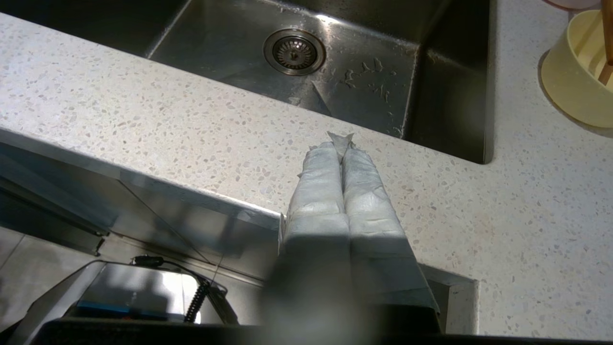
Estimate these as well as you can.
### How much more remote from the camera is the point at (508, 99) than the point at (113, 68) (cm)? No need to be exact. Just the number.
4

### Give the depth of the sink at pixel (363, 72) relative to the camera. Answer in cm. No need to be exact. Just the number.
59

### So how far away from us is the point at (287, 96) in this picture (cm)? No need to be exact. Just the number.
55

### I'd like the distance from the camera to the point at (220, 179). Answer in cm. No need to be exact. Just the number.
23

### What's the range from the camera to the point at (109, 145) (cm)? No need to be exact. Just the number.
23

